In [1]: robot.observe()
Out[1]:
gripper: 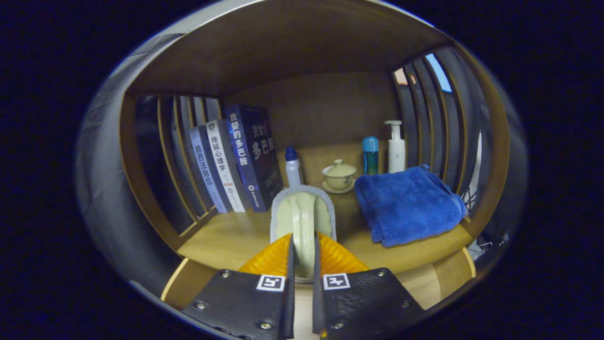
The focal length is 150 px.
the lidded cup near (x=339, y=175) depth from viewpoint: 35 centimetres
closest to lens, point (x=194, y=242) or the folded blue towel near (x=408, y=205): the folded blue towel near (x=408, y=205)
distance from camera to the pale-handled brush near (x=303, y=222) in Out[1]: 14 centimetres
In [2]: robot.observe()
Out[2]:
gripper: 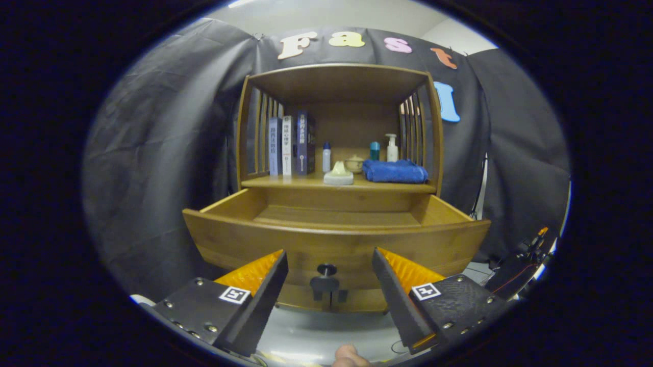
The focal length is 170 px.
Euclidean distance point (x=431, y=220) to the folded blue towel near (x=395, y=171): 19 centimetres
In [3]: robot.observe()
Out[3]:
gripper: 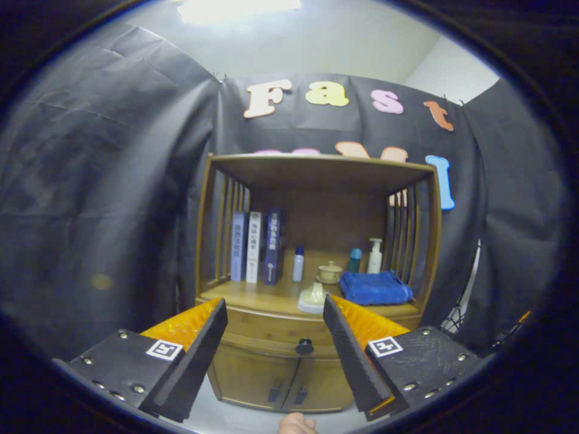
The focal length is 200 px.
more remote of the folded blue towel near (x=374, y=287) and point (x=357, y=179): point (x=357, y=179)
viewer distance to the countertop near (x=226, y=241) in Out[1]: 25 centimetres
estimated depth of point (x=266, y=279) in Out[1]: 6 centimetres
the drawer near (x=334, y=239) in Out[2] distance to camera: 20 centimetres
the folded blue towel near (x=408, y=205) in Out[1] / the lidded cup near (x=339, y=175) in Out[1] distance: 18 centimetres
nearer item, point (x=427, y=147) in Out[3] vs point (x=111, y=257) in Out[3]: point (x=111, y=257) in Out[3]
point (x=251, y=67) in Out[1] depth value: 25 centimetres
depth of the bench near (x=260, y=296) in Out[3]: 48 centimetres
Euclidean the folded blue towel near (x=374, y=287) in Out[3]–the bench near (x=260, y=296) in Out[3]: 30 centimetres
